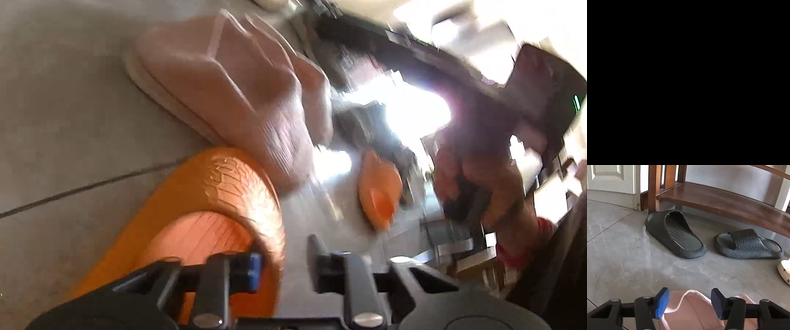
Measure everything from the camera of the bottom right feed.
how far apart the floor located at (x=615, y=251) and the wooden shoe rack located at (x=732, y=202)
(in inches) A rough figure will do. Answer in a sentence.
The wooden shoe rack located at (x=732, y=202) lies at a distance from the floor located at (x=615, y=251) of about 18 in.
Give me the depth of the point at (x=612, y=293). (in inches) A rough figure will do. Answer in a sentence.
The range from the camera to the point at (x=612, y=293) is 11 in.
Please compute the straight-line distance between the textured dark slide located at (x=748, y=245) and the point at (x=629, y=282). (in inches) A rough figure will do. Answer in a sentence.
A string stretched from the textured dark slide located at (x=748, y=245) to the point at (x=629, y=282) would measure 13 in.
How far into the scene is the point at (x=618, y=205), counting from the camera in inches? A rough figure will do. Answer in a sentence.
Measured from the camera, the point at (x=618, y=205) is 25 in away.
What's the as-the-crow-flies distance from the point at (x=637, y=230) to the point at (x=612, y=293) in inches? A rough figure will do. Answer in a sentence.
The direct distance between the point at (x=637, y=230) and the point at (x=612, y=293) works out to 10 in.
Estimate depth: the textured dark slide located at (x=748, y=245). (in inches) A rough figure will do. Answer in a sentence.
The depth of the textured dark slide located at (x=748, y=245) is 15 in.
